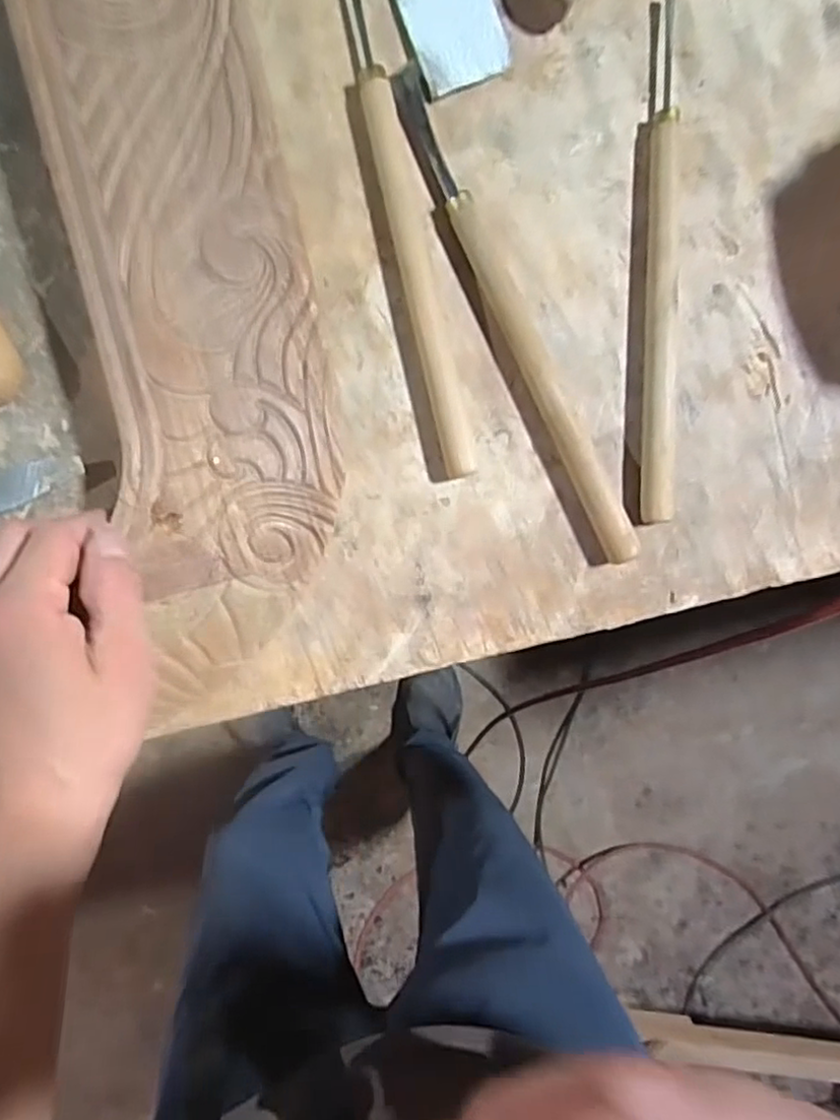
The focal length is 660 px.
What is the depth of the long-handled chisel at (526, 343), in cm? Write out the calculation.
Edges: (395, 74), (627, 562)
True size ≈ 25.9 cm
Apparent size = √((627 - 395)² + (562 - 74)²) = 540 px
Distance from the camera = focal length · true size / apparent size = 660 · 25.9 / 540 = 31.7 cm
